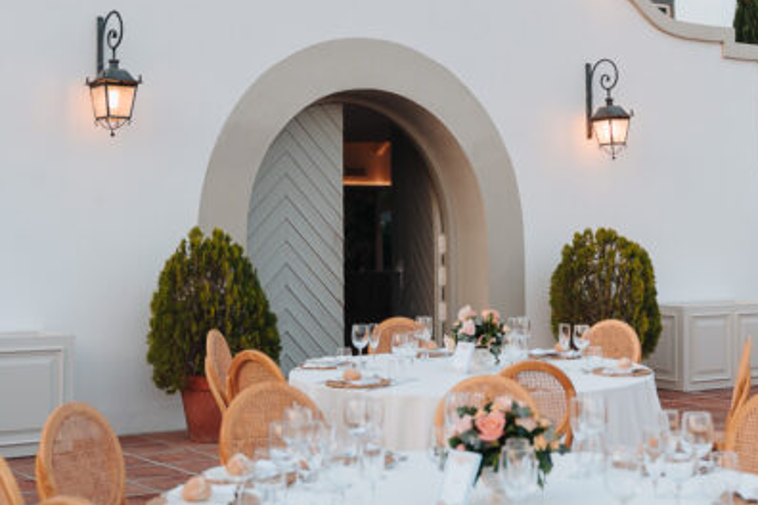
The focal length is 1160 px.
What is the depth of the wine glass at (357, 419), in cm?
347.7
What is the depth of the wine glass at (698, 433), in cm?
320.7
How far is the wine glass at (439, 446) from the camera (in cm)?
354.9
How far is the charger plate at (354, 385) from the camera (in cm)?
602.7
